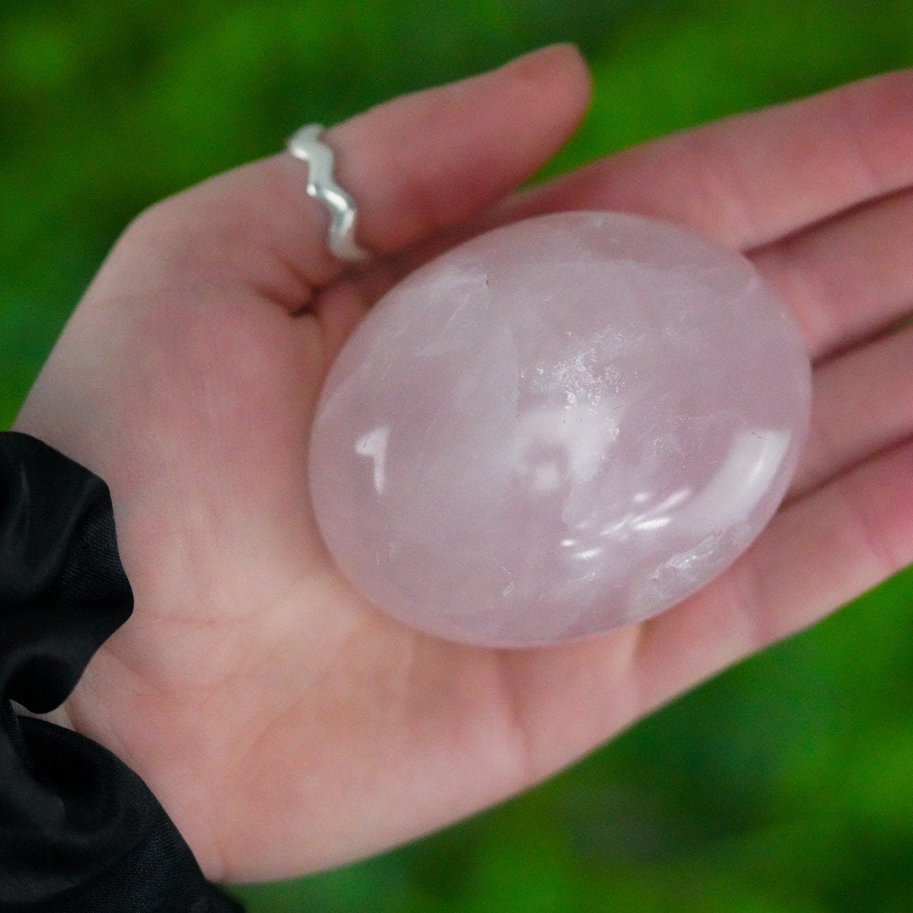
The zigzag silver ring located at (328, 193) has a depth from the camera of 0.258 m.
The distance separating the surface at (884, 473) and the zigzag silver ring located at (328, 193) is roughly 0.091 m.
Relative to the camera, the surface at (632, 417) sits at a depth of 0.229 m.
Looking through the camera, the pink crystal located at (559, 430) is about 0.228 m away.
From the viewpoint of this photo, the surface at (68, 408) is 0.243 m away.
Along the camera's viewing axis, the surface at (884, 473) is 0.269 m out.
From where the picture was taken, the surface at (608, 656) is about 0.262 m away.
